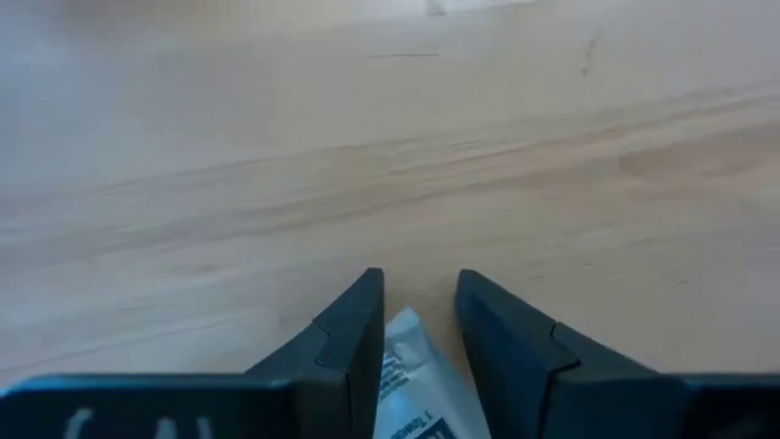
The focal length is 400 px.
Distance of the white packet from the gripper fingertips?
Estimated at 31 mm.
